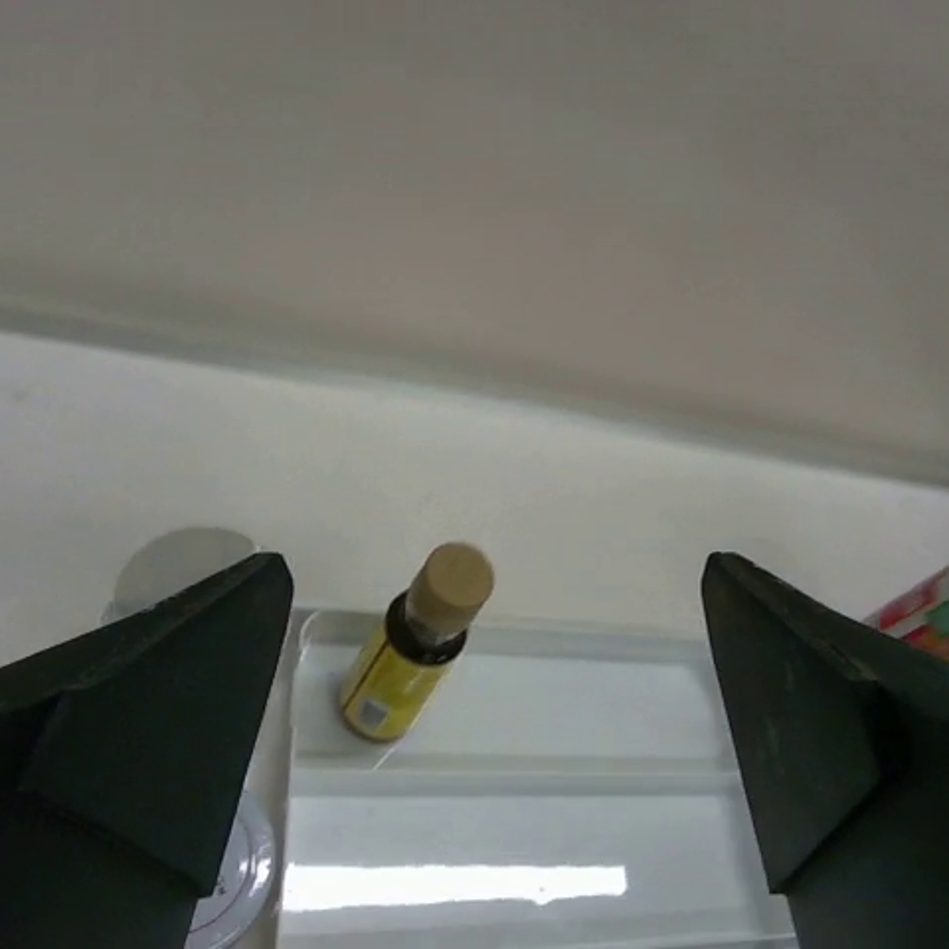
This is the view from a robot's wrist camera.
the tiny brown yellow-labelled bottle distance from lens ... 31.8 cm
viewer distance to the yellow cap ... 28.7 cm
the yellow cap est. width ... 2.7 cm
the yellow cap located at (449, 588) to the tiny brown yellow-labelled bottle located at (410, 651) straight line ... 4.7 cm
